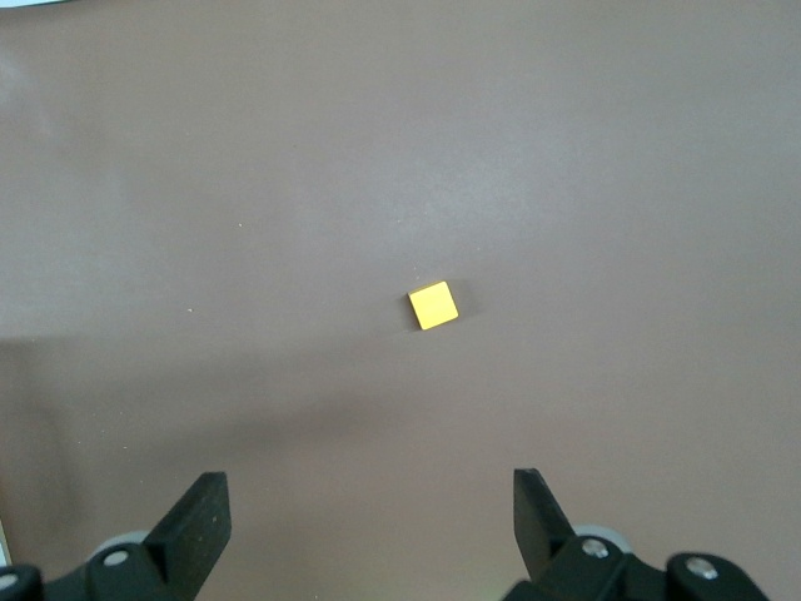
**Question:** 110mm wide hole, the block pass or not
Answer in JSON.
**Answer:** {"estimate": true}

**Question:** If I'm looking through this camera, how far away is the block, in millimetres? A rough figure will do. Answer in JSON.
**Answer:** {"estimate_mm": 664}

